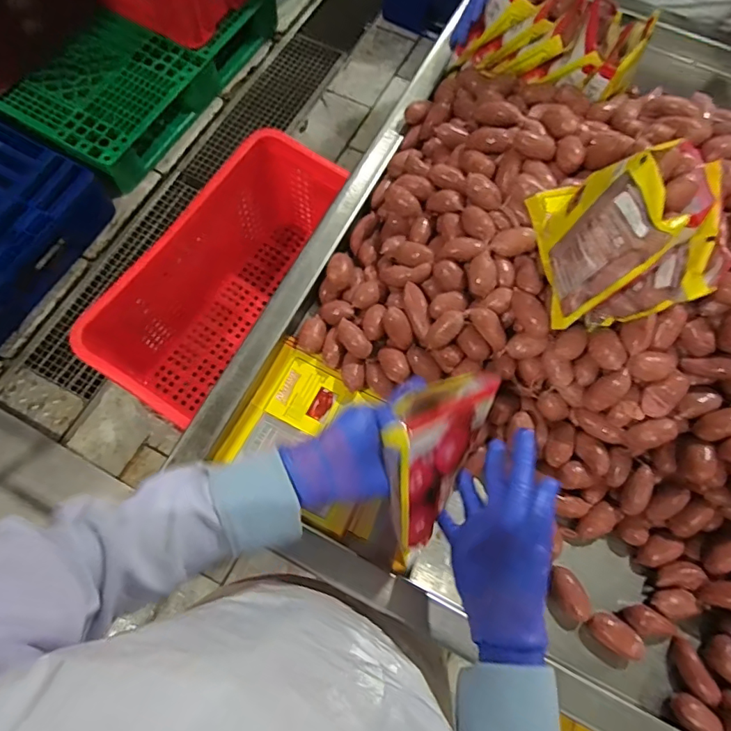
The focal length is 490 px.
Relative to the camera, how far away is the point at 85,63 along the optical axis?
1614 mm

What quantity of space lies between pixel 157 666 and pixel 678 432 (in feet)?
1.808

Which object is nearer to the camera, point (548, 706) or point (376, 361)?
point (548, 706)

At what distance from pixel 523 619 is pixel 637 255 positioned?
13.69 inches

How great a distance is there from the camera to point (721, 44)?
0.832 metres

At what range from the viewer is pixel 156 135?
66.83 inches

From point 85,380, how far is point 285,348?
3.843 ft

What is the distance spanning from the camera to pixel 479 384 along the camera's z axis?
0.504 meters

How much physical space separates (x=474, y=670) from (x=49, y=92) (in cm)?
202.5

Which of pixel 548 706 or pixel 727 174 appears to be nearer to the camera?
pixel 548 706

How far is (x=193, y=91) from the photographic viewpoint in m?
1.739

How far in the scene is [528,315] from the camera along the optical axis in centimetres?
54.9

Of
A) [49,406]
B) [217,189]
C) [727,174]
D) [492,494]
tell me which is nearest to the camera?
[492,494]

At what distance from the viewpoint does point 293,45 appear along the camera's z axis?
6.398ft

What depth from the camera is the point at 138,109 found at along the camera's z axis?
5.352ft

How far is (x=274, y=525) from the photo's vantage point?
397 mm

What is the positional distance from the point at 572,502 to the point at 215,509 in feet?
1.361

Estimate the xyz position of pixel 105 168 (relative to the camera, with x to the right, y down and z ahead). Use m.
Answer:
(-0.829, -0.629, 1.557)

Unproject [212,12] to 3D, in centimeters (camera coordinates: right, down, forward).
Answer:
(-52.0, -120.2, 166.2)

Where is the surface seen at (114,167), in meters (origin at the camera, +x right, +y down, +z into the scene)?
(-0.816, -0.644, 1.587)

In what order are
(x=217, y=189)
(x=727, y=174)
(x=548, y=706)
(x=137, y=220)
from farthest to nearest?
(x=137, y=220) → (x=217, y=189) → (x=727, y=174) → (x=548, y=706)

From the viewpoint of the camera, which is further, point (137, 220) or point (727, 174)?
point (137, 220)

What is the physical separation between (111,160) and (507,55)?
4.388 ft
